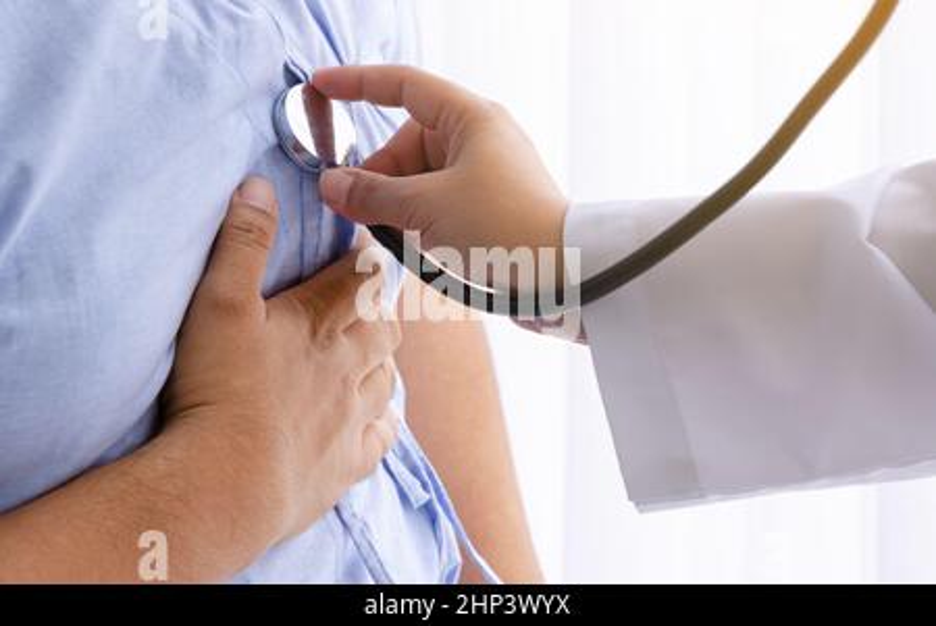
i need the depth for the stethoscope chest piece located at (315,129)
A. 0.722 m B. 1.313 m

A

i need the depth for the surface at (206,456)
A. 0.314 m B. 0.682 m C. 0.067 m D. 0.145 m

B

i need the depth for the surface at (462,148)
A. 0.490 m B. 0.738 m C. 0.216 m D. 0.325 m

B

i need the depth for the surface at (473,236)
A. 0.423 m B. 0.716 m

B

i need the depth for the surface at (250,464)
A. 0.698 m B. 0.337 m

A

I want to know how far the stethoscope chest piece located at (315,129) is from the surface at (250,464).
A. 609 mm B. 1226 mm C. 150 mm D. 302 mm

C

